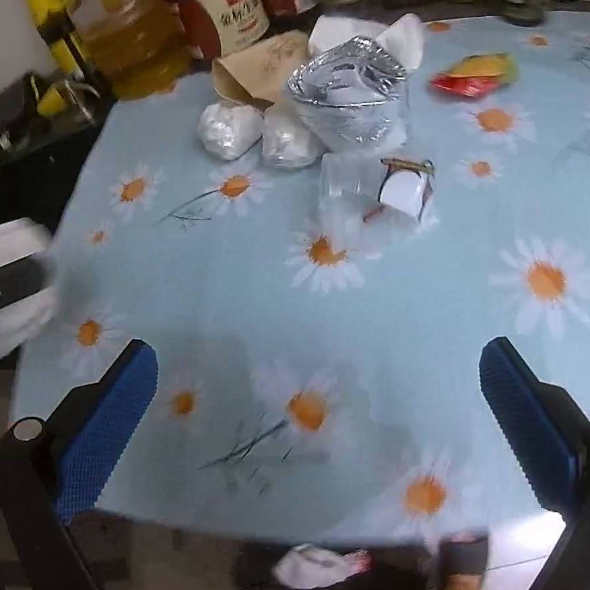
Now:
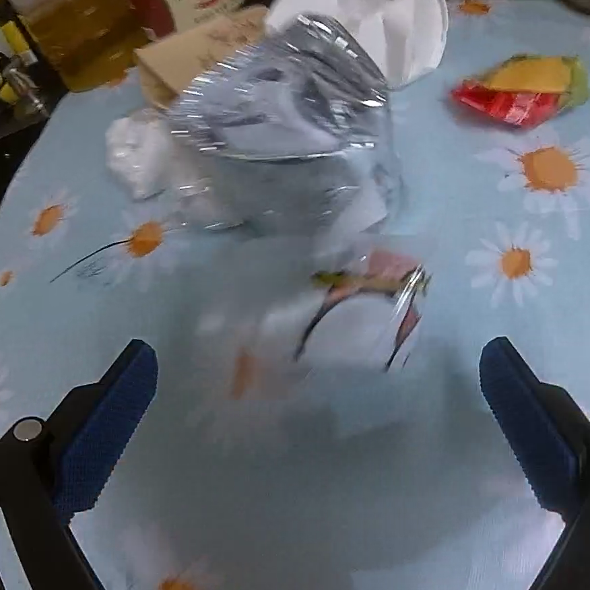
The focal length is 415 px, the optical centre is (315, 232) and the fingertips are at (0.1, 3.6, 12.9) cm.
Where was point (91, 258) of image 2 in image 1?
[187, 206]
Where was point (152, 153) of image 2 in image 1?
[240, 126]
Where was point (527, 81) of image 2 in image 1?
[477, 70]
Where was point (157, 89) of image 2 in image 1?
[228, 87]
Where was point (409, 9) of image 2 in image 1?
[401, 30]
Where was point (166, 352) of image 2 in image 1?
[269, 247]
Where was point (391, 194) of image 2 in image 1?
[408, 130]
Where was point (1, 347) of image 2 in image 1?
[104, 286]
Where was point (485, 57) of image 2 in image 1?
[448, 59]
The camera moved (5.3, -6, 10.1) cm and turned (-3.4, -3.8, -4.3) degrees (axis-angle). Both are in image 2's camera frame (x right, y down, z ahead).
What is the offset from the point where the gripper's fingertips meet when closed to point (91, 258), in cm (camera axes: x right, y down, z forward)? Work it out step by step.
Match in image 1: (187, 206)
Lens distortion: too large to triangulate
Depth by eye ~ 21.0 cm
Right of the camera ~ -12.7 cm
Down from the camera ~ 1.5 cm
From the fingertips = (right, down, depth) - fingertips = (-12.7, 1.5, 21.0) - (0.1, 3.6, 12.9) = (-12.8, -2.1, 8.1) cm
Would closing now pinch that exact spot? no
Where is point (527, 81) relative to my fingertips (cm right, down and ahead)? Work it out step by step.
Match in image 1: (477, 70)
Lens distortion: too large to triangulate
Depth by eye ~ 16.7 cm
Right of the camera ~ 10.0 cm
Down from the camera ~ -7.1 cm
From the fingertips = (right, down, depth) - fingertips = (10.0, -7.1, 16.7) - (0.1, 3.6, 12.9) = (9.9, -10.7, 3.8) cm
Would closing now pinch that exact spot? no
